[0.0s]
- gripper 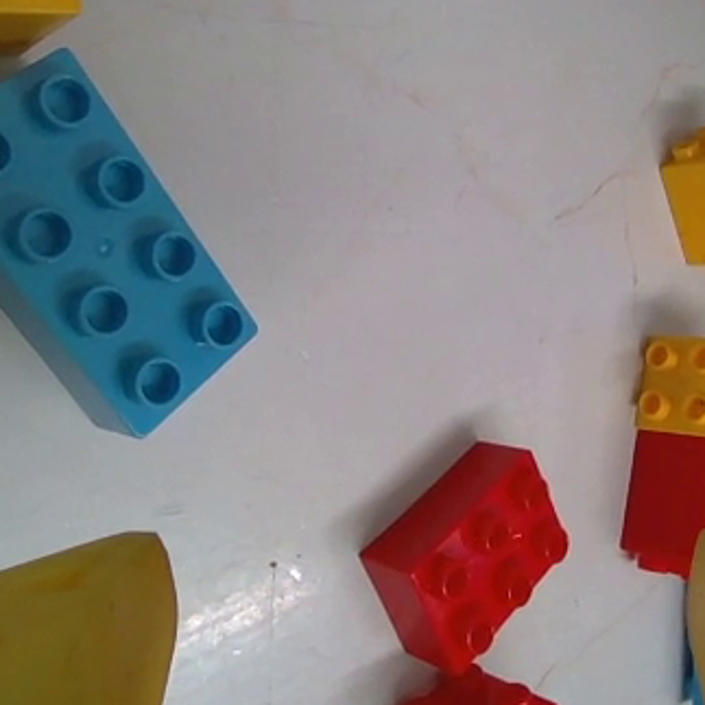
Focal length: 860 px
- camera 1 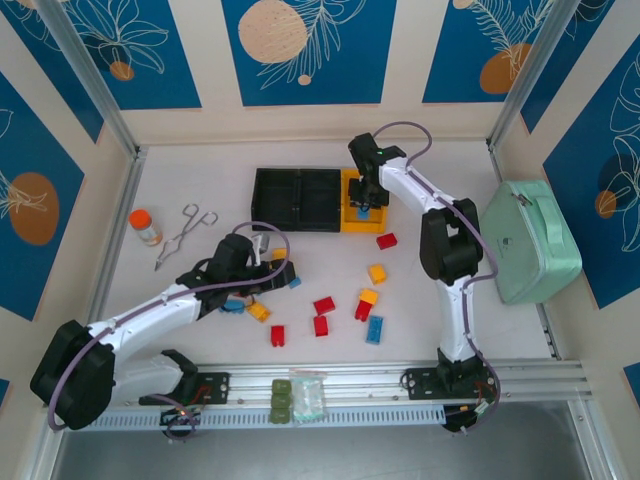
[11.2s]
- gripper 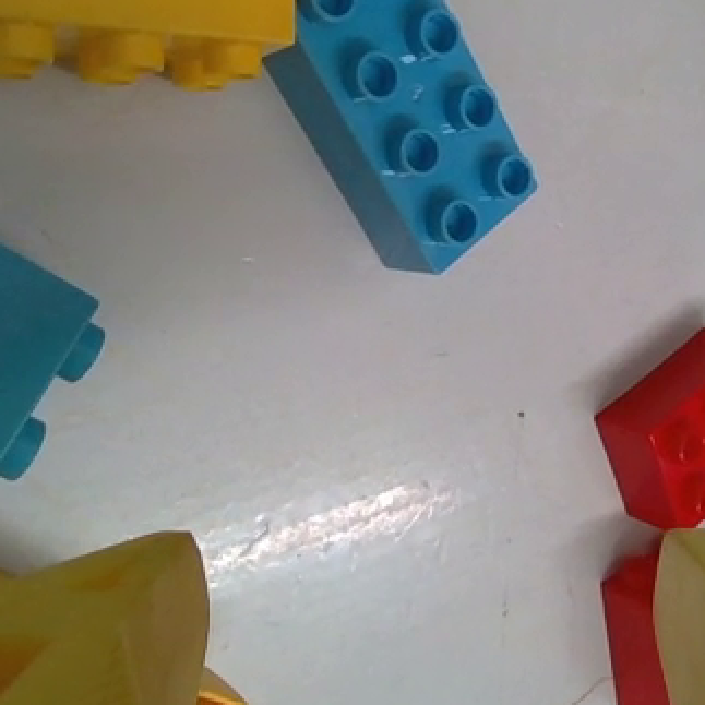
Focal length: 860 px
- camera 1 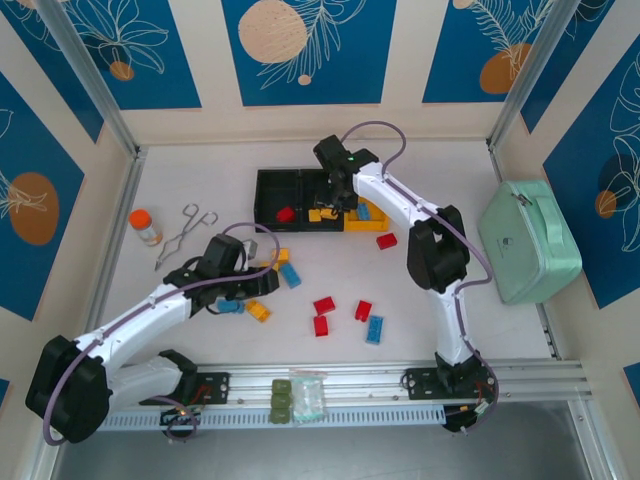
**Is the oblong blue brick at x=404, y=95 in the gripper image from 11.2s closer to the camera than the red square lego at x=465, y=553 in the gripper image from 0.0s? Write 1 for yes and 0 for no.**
1

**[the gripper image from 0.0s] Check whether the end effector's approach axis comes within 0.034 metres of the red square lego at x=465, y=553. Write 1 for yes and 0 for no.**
0

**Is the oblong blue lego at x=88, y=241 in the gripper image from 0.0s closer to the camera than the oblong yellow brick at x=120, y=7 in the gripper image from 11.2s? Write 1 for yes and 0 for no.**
0

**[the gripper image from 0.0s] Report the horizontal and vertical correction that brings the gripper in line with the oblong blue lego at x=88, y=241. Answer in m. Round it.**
Left by 0.06 metres and up by 0.01 metres.

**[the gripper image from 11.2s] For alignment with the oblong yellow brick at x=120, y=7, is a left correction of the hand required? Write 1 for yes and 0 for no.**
1

